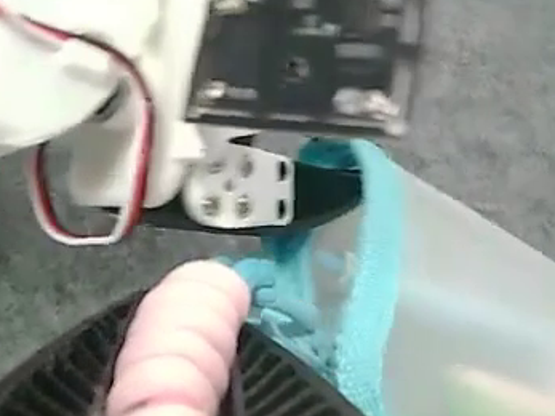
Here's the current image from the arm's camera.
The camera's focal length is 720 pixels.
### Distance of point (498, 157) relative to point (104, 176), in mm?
271 millimeters

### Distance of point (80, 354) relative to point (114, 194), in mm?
81 millimeters

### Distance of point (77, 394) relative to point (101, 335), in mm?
15 millimeters

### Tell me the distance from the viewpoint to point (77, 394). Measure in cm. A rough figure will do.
10 centimeters

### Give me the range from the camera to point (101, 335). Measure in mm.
117 millimeters

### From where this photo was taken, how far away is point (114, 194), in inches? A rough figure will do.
7 inches

